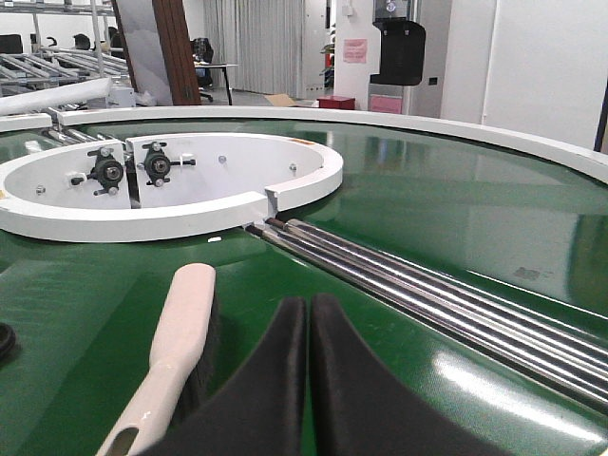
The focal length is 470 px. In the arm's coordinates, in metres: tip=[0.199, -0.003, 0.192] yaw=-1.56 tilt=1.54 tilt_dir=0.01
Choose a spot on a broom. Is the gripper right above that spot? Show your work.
Broom: at (177, 351)
Spot straight below the gripper: below the image
Error right in the image: about -0.081 m
Error up in the image: about 0.157 m
Image right, in the arm's axes = (cos(yaw), sin(yaw)) = (cos(-1.56), sin(-1.56)) = (0.011, -1.000)
Image up, in the arm's axes = (-sin(yaw), cos(yaw)) = (1.000, 0.011)
Move = error right * image right + error up * image up = -0.081 * (0.011, -1.000) + 0.157 * (1.000, 0.011) = (0.156, 0.083) m
Target = tip + move = (0.199, -0.003) + (0.156, 0.083) = (0.355, 0.080) m
Distance to move = sqrt(0.156^2 + 0.083^2) = 0.177 m
Lined up (within 0.02 m)? 0.177 >= 0.02, so no
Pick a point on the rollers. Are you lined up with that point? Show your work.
Rollers: at (427, 294)
Spot straight below the gripper: below the image
Error right in the image: about 0.138 m
Error up in the image: about 0.328 m
Image right, in the arm's axes = (cos(yaw), sin(yaw)) = (cos(-1.56), sin(-1.56)) = (0.011, -1.000)
Image up, in the arm's axes = (-sin(yaw), cos(yaw)) = (1.000, 0.011)
Move = error right * image right + error up * image up = 0.138 * (0.011, -1.000) + 0.328 * (1.000, 0.011) = (0.330, -0.134) m
Target = tip + move = (0.199, -0.003) + (0.330, -0.134) = (0.529, -0.137) m
Distance to move = sqrt(0.330^2 + (-0.134)^2) = 0.356 m
Lined up (within 0.02 m)? 0.356 >= 0.02, so no
